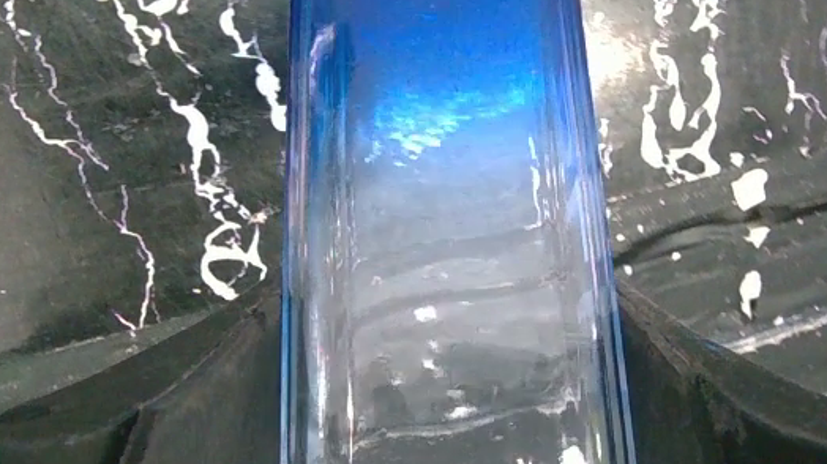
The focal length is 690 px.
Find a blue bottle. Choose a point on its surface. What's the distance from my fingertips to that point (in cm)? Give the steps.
Where the fingertips would meet: at (451, 288), depth ≈ 14.9 cm
Blue bottle: at (458, 441), depth ≈ 11.4 cm
Ahead = object depth - fingertip depth = 11.4 - 14.9 = -3.5 cm
Right of the fingertips ≈ 0.2 cm
Down from the fingertips ≈ 2.1 cm
Distance = sqrt(ahead^2 + right^2 + down^2) = sqrt((-3.5)^2 + 0.2^2 + 2.1^2) = 4.1 cm
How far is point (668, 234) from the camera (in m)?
0.34
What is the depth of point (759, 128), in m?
0.33
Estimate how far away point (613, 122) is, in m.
0.31
